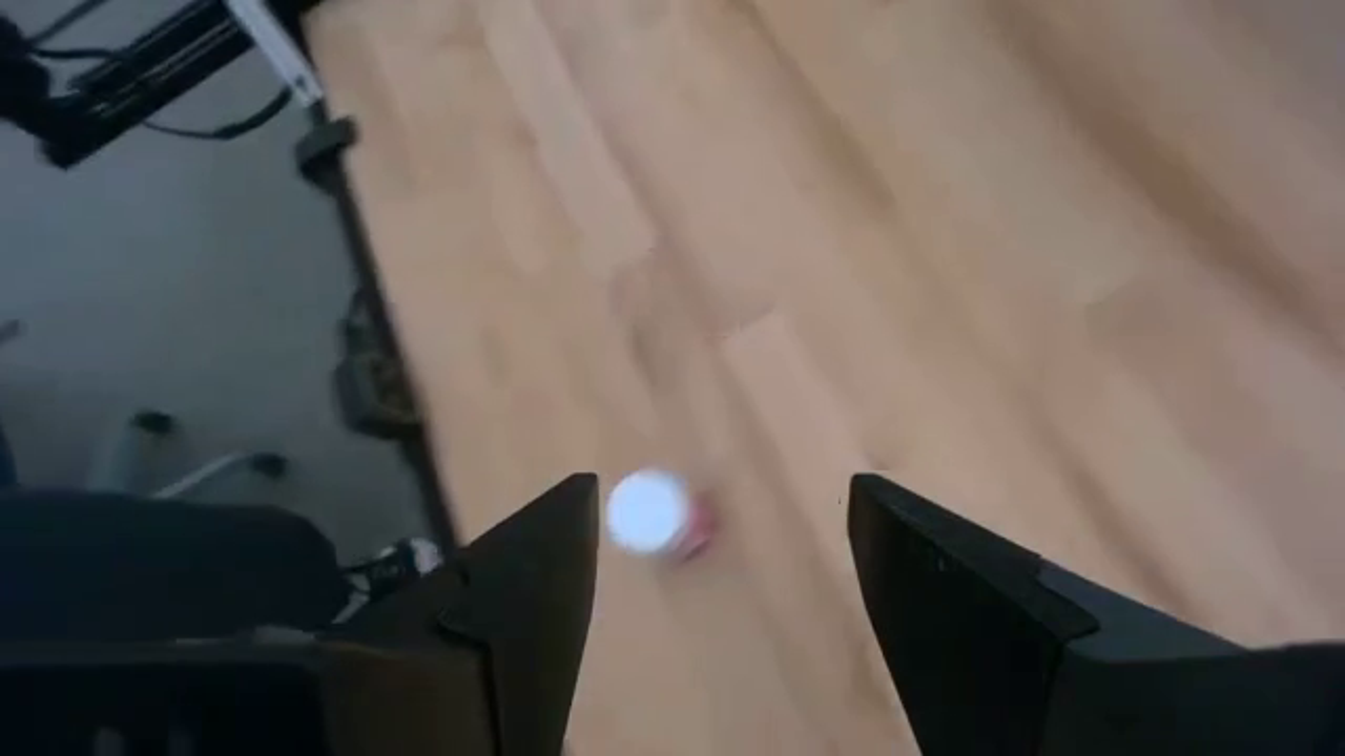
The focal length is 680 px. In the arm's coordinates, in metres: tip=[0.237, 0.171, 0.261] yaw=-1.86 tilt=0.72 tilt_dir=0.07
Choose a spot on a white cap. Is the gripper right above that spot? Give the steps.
White cap: pixel (652, 500)
Spot straight below the gripper: (839, 566)
Error right in the picture ≈ -0.078 m
Error up in the picture ≈ 0.029 m
Picture right, in the arm's axes = (cos(yaw), sin(yaw)) = (cos(-1.86), sin(-1.86)) = (-0.285, -0.958)
Picture up, in the arm's axes = (-sin(yaw), cos(yaw)) = (0.958, -0.285)
Move = error right × picture right + error up × picture up = -0.078 × (-0.285, -0.958) + 0.029 × (0.958, -0.285) = (0.050, 0.066) m
New position = tip + move = (0.237, 0.171) + (0.050, 0.066) = (0.287, 0.237) m
Distance to move = √(0.050² + 0.066²) = 0.083 m
Lined up (within 0.02 m)? 0.083 ≥ 0.02, so no
